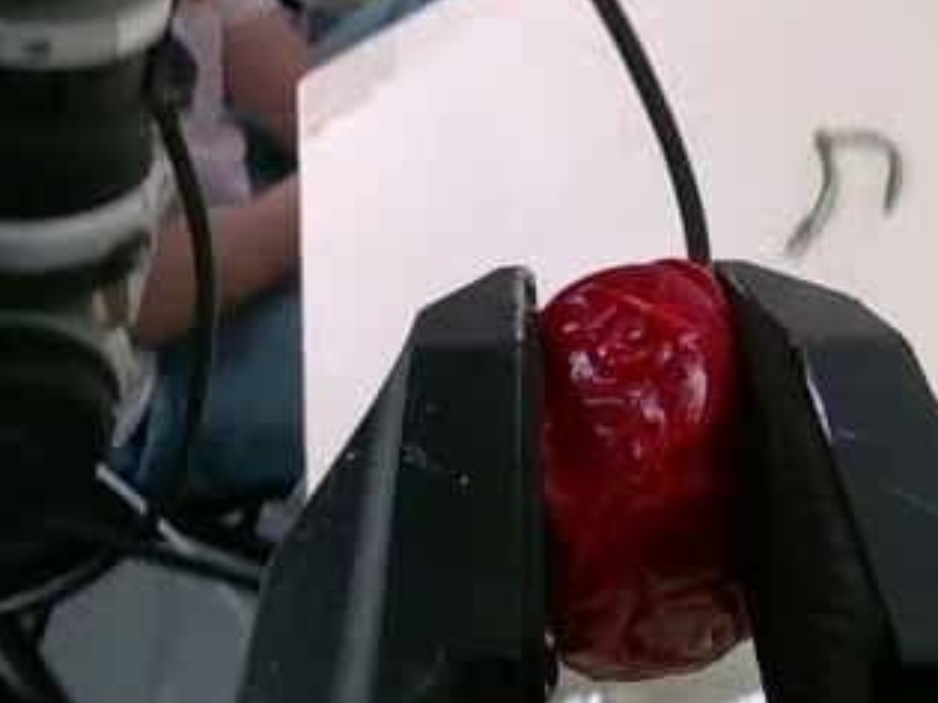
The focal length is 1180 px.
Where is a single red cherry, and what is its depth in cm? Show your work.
Position in the image: (635, 466)
Edge pixels: (635, 267), (649, 678)
Size in pixels = sqrt((649 - 635)^2 + (678 - 267)^2) = 411 px
Physical size: about 3.0 cm
Distance = focal length * physical size / size in pixels = 1180 * 3.0 / 411 = 8.6 cm
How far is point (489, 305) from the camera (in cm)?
8.3
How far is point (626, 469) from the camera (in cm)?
7.9
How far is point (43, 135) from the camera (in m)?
0.24
